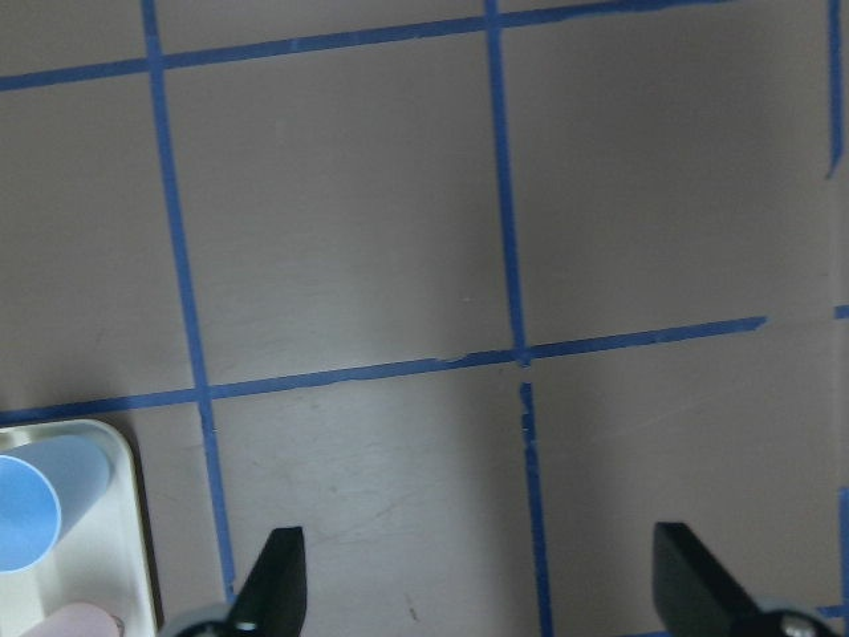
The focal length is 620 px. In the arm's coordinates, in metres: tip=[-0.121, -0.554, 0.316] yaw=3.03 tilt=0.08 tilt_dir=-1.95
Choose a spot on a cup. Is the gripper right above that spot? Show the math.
Cup: at (55, 478)
Where the gripper would land: (440, 381)
Gap right in the picture ~ -0.247 m
Gap up in the picture ~ -0.045 m
Picture right, in the arm's axes = (cos(yaw), sin(yaw)) = (cos(3.03), sin(3.03)) = (-0.994, 0.111)
Picture up, in the arm's axes = (-sin(yaw), cos(yaw)) = (-0.111, -0.994)
Move = gap right * picture right + gap up * picture up = -0.247 * (-0.994, 0.111) + (-0.045) * (-0.111, -0.994) = (0.251, 0.017) m
New position = tip + move = (-0.121, -0.554) + (0.251, 0.017) = (0.130, -0.537) m
Distance to move = sqrt(0.251**2 + 0.017**2) = 0.252 m
Lined up (within 0.02 m)? 0.252 >= 0.02, so no
